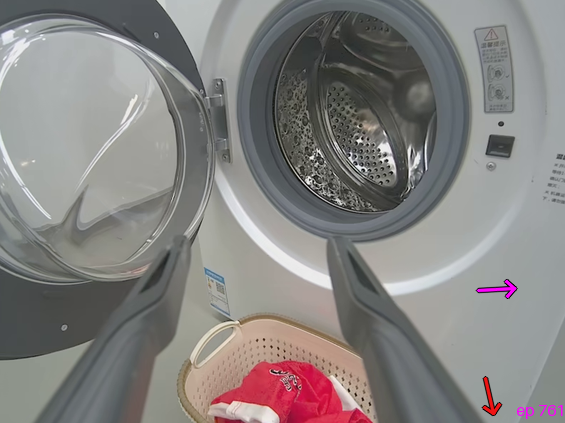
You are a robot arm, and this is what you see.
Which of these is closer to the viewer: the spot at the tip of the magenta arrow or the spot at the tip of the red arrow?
the spot at the tip of the magenta arrow
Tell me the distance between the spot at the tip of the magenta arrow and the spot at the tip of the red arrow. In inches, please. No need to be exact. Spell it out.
eight inches
